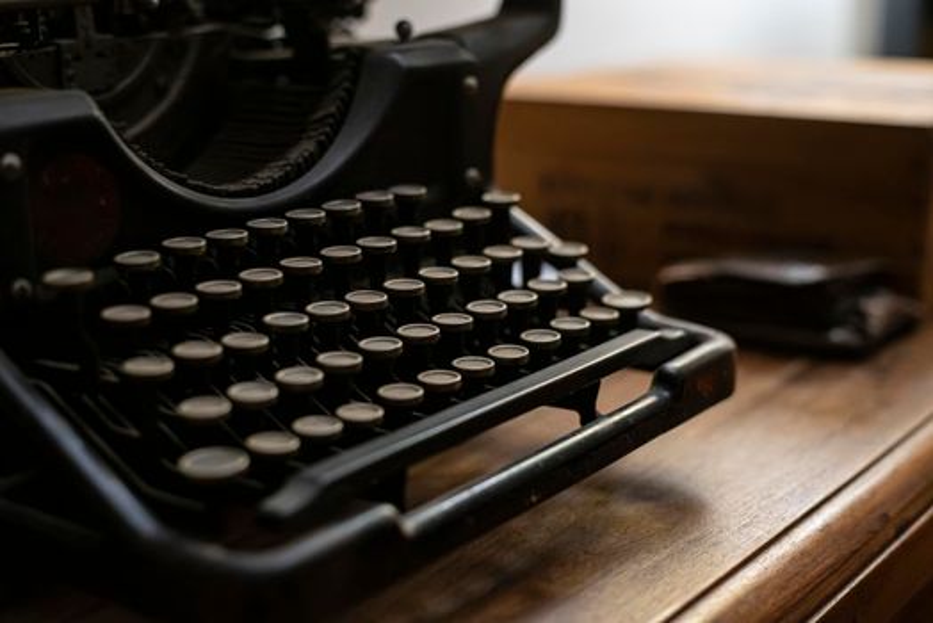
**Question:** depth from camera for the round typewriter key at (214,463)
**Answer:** 483 mm

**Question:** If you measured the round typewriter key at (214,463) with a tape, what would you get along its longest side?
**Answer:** 16 mm

